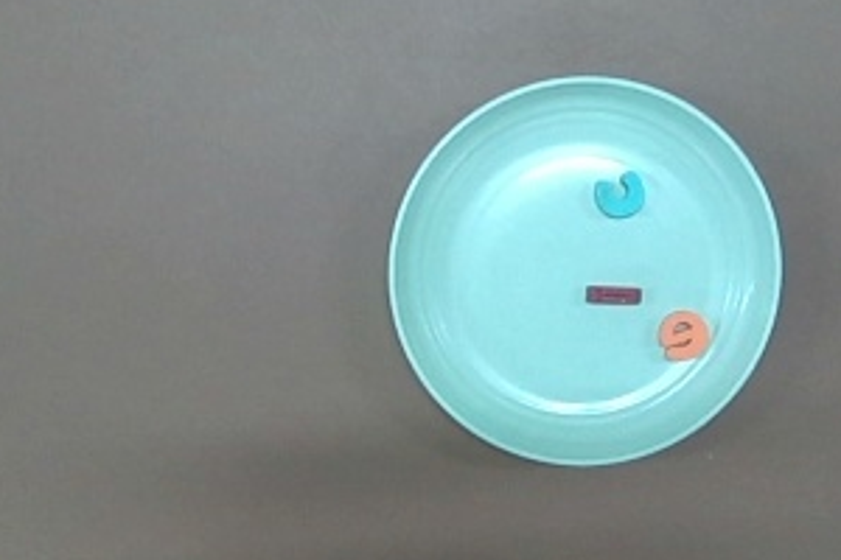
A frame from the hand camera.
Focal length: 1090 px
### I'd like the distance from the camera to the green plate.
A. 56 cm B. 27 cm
A

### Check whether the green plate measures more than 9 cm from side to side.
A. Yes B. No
A

